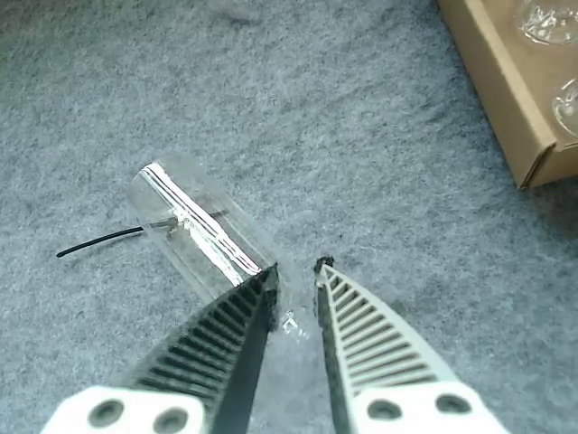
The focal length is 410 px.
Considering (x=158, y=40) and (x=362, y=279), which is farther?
(x=158, y=40)

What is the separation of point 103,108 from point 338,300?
0.230 m

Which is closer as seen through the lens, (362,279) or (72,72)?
(362,279)

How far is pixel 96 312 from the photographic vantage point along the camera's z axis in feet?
0.756

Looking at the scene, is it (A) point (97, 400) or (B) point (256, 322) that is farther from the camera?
(B) point (256, 322)

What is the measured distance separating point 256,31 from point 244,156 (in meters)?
0.083

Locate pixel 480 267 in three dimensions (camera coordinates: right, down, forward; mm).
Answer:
(82, 21, 174)

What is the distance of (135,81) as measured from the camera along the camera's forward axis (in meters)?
0.271

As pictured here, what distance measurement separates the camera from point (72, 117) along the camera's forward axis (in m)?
0.281

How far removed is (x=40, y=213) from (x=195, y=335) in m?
0.217

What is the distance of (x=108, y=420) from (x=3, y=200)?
0.878ft

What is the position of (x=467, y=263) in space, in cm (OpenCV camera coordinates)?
(7.7, 2.0, 17.6)

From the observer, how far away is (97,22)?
0.300 m

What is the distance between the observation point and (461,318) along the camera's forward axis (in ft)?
0.561

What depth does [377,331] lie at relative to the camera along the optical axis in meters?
0.102

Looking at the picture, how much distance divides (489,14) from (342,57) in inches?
2.94

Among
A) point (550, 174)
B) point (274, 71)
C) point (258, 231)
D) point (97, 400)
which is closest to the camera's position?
point (97, 400)

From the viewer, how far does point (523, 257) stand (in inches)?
6.70

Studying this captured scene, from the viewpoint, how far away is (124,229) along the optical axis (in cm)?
24.0

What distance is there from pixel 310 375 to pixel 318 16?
0.641 feet

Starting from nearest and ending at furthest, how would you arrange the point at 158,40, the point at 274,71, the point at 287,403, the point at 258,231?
the point at 287,403 < the point at 258,231 < the point at 274,71 < the point at 158,40

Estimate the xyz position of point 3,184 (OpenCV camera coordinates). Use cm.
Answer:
(-19.9, -2.2, 28.5)

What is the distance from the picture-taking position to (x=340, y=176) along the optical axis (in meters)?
0.206
